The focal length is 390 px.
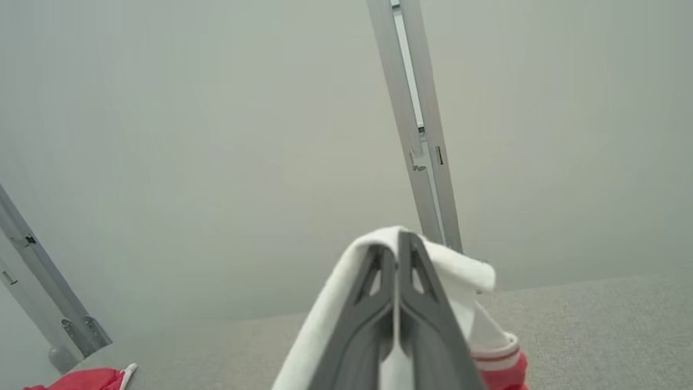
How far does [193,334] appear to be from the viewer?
2.058ft

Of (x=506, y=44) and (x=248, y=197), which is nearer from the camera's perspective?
(x=506, y=44)

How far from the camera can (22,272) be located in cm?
95.6

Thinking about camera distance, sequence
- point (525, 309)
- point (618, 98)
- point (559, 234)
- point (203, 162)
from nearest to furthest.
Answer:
point (525, 309)
point (618, 98)
point (559, 234)
point (203, 162)

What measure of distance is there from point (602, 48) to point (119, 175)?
990mm

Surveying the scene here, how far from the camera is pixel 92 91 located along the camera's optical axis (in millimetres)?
835

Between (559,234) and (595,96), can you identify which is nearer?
(595,96)

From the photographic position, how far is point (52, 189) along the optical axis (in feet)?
3.147

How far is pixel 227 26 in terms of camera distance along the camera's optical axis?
72.5 centimetres

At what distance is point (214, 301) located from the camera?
0.993 meters

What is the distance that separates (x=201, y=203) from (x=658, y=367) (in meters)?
0.844

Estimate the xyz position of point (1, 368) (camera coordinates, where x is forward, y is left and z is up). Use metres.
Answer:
(0.860, 0.758, -0.381)

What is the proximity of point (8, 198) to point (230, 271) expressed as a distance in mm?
589

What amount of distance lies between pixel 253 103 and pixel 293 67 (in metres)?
0.109

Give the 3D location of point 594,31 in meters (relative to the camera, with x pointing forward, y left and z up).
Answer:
(0.582, -0.394, 0.261)

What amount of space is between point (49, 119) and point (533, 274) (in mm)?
1094

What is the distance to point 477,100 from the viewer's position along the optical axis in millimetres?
670

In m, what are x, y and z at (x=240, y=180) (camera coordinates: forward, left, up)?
(0.841, 0.222, 0.029)

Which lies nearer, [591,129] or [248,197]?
[591,129]

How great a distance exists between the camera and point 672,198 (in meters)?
0.642

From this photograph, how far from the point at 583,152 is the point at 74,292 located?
51.28 inches

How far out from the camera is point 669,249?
0.676 metres

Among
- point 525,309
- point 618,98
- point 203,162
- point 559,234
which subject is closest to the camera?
point 525,309
